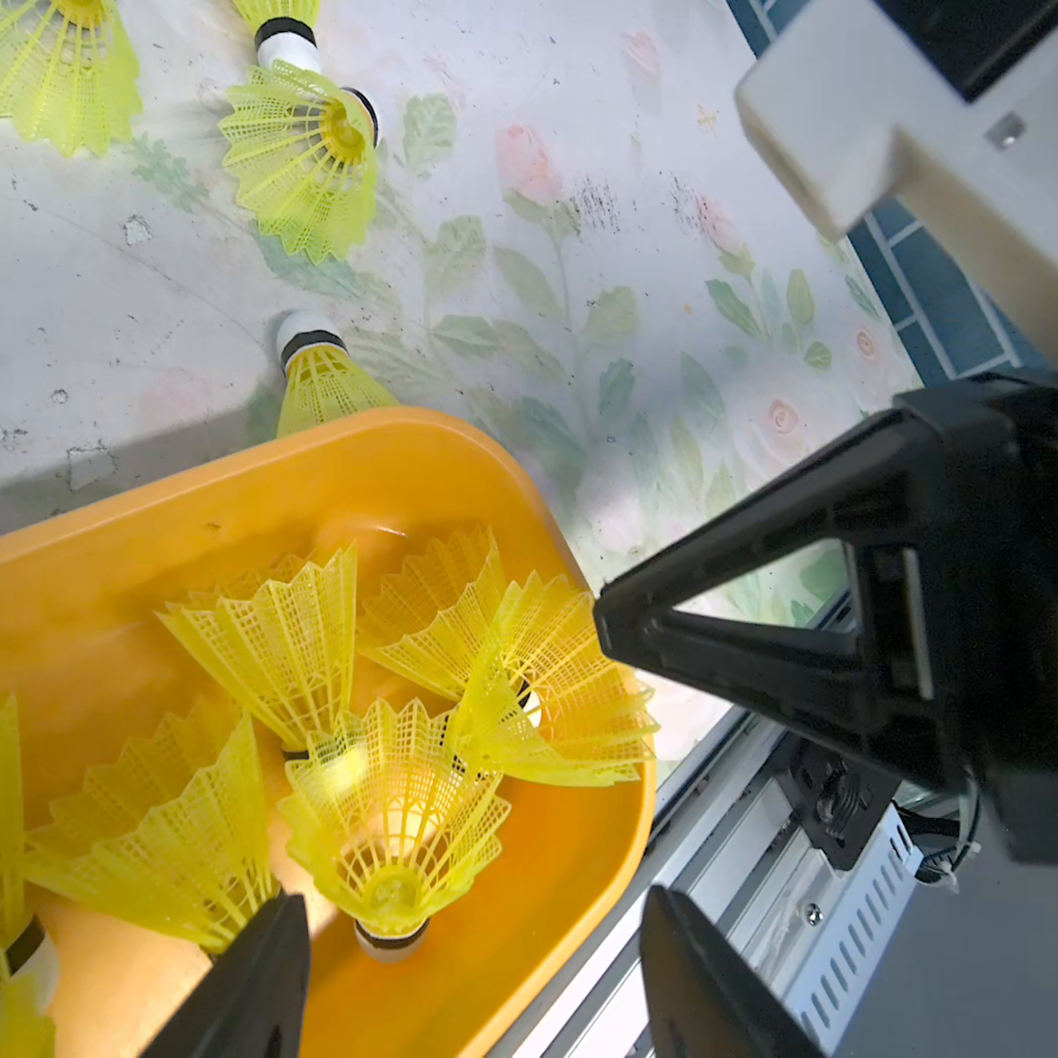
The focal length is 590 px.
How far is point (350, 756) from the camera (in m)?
0.185
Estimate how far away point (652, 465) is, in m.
0.331
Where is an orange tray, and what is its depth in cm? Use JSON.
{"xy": [26, 614], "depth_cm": 15.5}
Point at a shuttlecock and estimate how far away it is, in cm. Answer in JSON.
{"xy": [396, 821], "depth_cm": 18.6}
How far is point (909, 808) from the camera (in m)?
0.364
